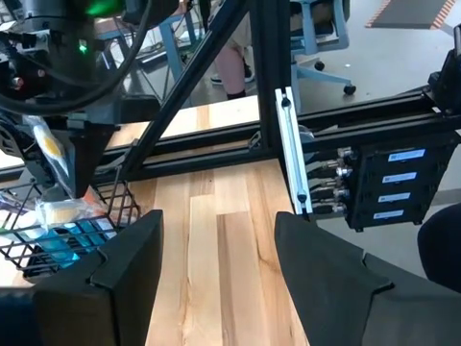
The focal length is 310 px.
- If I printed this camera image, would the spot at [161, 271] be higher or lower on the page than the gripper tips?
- Lower
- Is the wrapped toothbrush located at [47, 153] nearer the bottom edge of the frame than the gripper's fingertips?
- No
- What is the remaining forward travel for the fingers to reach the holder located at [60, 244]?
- Approximately 7.9 in
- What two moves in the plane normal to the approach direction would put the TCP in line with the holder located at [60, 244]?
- 6.2 in to the left, 5.3 in down
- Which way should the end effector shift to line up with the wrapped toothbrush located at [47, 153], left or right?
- Left
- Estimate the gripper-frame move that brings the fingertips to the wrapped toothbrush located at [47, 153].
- 5.5 in to the left, 0.8 in down, 6.8 in forward
